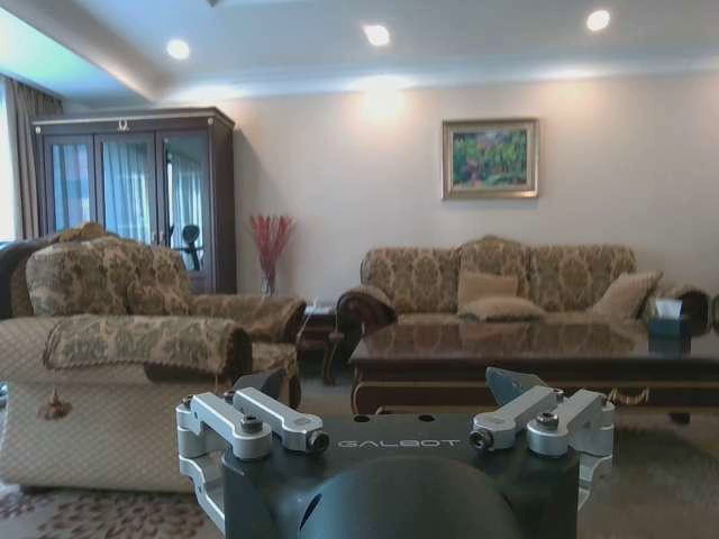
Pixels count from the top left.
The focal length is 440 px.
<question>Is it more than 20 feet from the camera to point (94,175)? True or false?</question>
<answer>false</answer>
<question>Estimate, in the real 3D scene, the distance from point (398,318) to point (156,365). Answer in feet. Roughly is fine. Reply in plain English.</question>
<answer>It's about 7 feet.</answer>
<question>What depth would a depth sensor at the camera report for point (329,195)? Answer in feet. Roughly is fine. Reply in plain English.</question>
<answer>I'd say 12 feet.</answer>
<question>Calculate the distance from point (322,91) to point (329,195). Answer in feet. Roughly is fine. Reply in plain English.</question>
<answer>Estimated: 3 feet.</answer>
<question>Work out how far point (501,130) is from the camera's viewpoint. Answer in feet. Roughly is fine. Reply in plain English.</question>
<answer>The camera is 12 feet from point (501,130).</answer>
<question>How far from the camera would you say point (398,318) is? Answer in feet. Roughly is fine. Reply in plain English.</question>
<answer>Around 11 feet.</answer>
